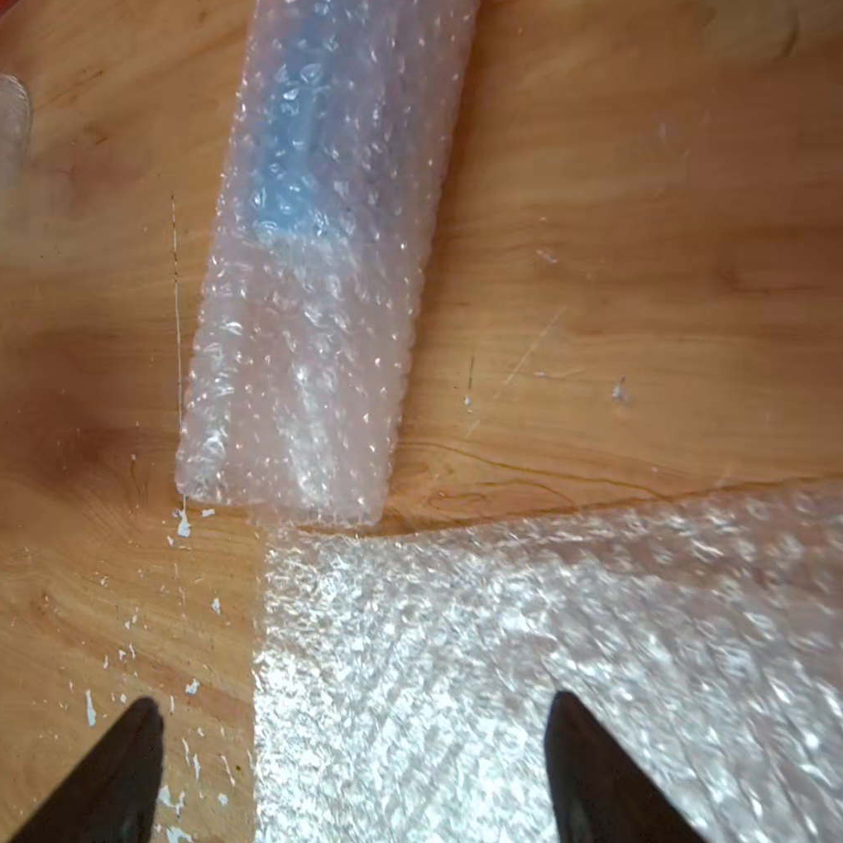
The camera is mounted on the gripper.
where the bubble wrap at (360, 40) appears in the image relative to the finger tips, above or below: Above.
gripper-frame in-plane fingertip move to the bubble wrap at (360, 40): Left by 0.1 centimeters and up by 10.7 centimeters.
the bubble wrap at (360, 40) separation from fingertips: 18.1 centimeters.
